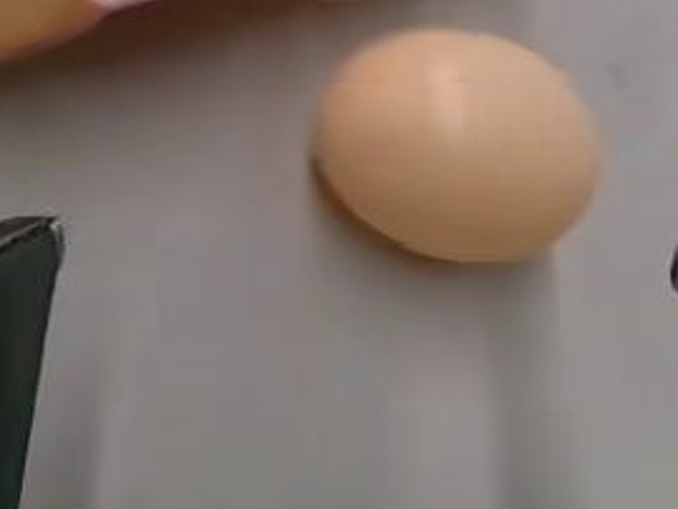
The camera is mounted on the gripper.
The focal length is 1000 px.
**Question:** Is the camera closer to the surface at [517, 306] than to the surface at [23, 384]?
**Answer:** nope

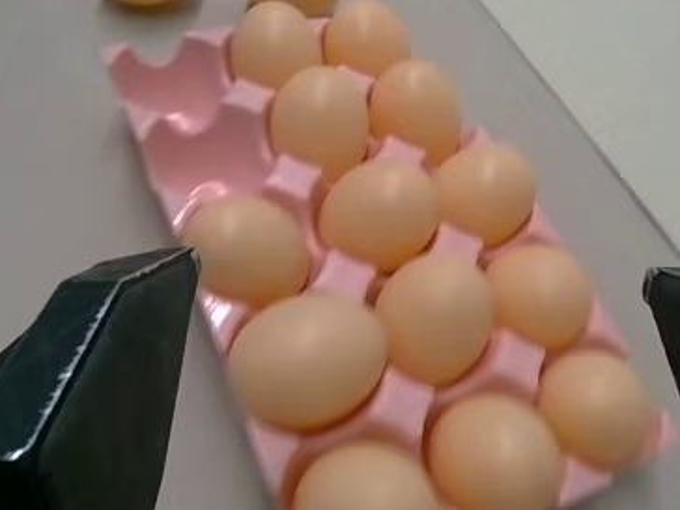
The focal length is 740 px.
**Question:** Is the camera closer to the surface at [426, 509] than to the surface at [146, 56]?
**Answer:** yep

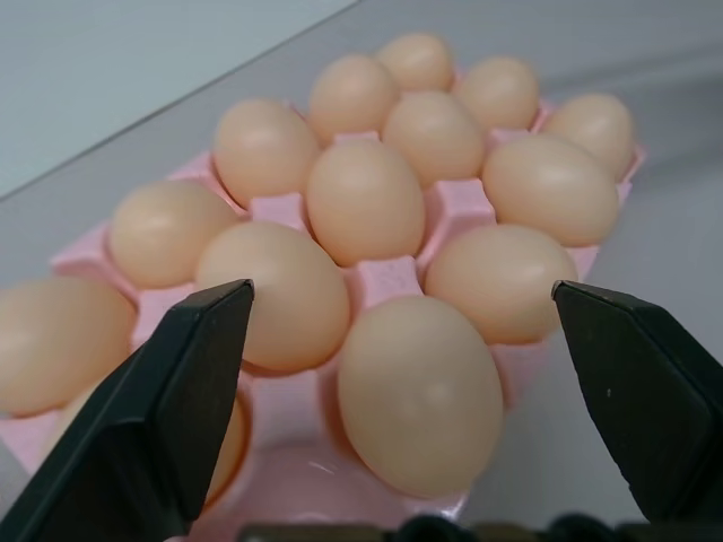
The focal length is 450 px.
**Question:** Is the camera closer to the surface at [498, 182] than to the surface at [330, 271]?
**Answer:** nope

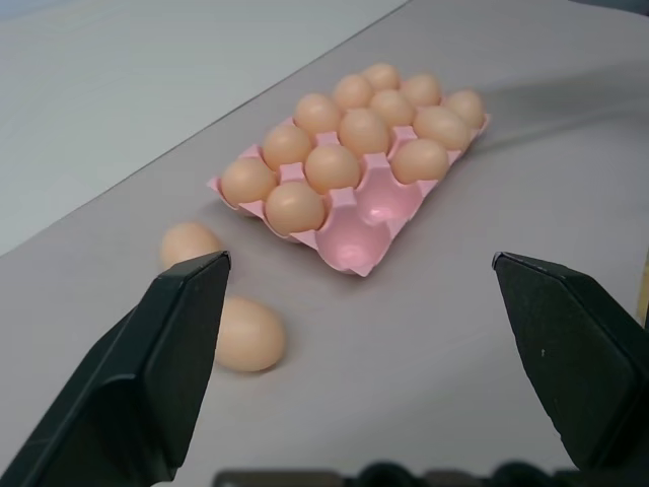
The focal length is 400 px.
**Question:** Is the camera closer to the surface at [279, 290] than to the surface at [414, 228]?
**Answer:** yep

